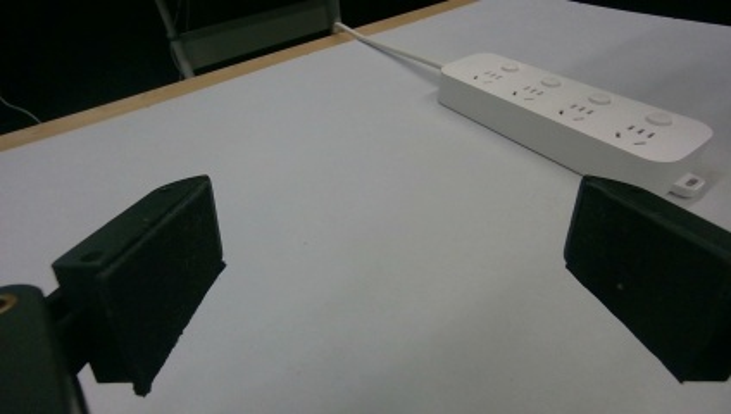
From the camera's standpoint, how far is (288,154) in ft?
1.061

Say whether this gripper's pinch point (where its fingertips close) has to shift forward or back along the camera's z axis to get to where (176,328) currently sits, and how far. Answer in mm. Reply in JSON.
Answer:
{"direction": "back", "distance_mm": 35}

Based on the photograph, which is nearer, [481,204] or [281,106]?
[481,204]

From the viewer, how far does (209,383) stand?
0.177 m

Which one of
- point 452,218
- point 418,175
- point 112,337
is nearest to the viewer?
point 112,337

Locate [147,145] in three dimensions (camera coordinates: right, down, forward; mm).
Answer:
(-208, -59, 355)

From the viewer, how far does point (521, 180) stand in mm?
271

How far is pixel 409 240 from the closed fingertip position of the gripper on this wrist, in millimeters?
127

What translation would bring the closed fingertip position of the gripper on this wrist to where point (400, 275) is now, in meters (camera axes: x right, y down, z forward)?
(0.010, 0.037, 0.105)

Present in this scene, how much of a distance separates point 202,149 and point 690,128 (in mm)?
377

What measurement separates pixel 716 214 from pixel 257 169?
12.54 inches

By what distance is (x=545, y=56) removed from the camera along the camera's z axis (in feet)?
1.441

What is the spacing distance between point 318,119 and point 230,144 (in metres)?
0.085

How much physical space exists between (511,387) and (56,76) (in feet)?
5.996

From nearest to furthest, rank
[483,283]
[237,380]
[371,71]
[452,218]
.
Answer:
[237,380] → [483,283] → [452,218] → [371,71]

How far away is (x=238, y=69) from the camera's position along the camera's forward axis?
19.02 inches

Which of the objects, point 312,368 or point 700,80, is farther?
point 700,80

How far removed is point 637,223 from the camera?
0.243 feet

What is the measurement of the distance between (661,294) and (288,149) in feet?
0.969

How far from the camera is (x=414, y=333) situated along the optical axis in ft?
0.617

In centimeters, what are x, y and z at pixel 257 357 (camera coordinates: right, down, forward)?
(-5.4, 7.5, 18.5)

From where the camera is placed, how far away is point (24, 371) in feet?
0.152

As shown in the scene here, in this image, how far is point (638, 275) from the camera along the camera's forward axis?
7.5cm

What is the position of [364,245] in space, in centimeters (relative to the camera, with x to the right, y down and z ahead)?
(-0.1, 2.4, 23.6)

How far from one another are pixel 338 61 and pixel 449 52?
0.458 feet

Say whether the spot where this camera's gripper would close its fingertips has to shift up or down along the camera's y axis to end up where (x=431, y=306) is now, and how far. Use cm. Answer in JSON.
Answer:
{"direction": "down", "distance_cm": 5.1}
